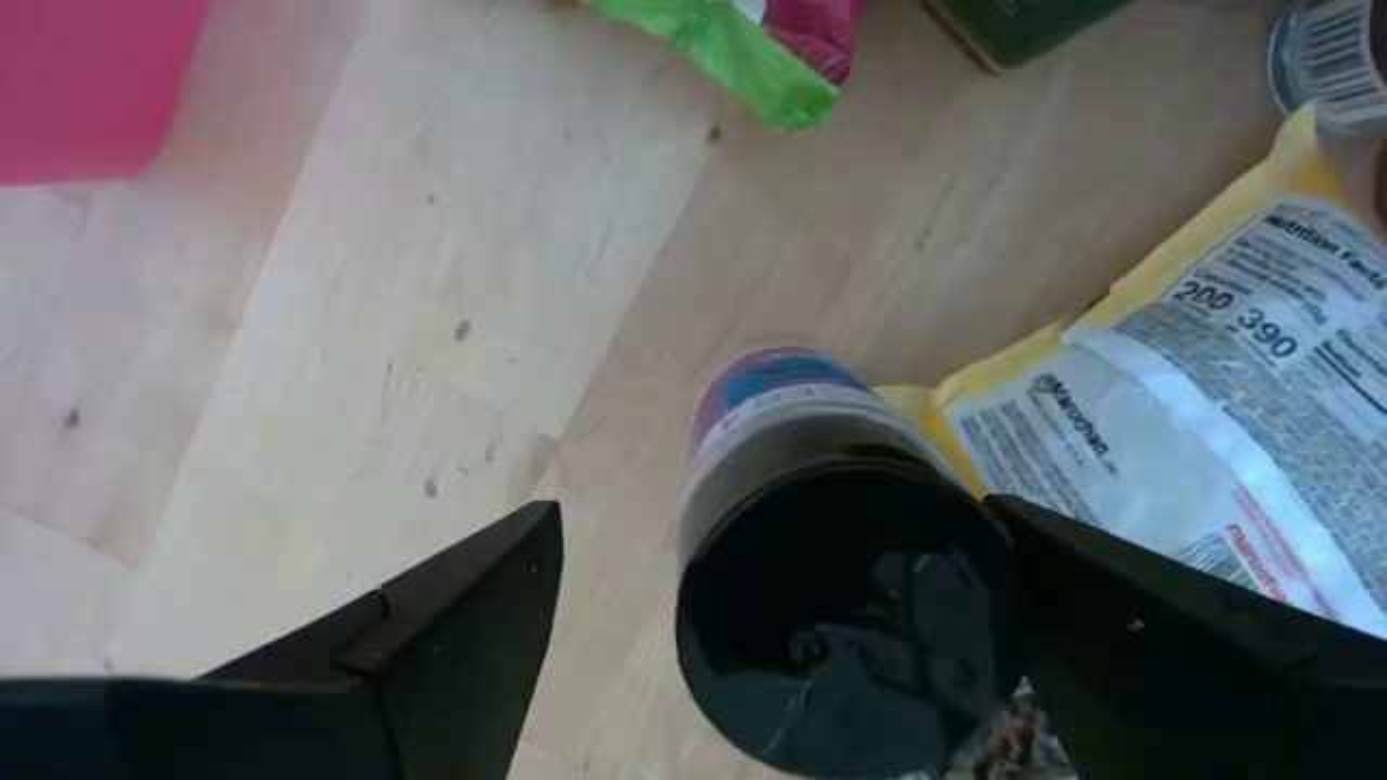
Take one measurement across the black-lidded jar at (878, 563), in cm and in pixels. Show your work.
Actual size: about 4.0 cm
Edge pixels: (679, 563), (1015, 563)
Apparent size = 1015 - 679 = 336 px
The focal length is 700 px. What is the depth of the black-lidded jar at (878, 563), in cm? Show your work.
Depth = focal length * actual size / apparent size = 700 * 4.0 / 336 = 8.3 cm
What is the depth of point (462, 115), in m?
0.179
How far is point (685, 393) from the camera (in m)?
0.193
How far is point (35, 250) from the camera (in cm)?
18.8
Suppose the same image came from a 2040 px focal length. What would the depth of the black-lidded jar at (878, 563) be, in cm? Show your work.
Depth = focal length * actual size / apparent size = 2040 * 4.0 / 336 = 24.3 cm
